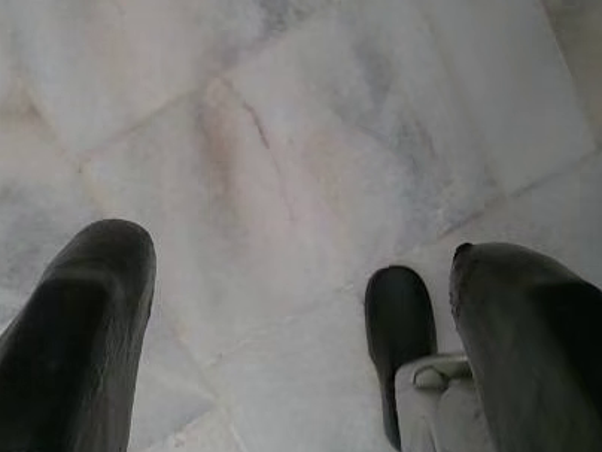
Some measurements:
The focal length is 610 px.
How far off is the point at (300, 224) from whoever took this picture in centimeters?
67.1cm
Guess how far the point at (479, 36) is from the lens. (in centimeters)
67.7cm
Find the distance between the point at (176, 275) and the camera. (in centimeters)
67.1cm
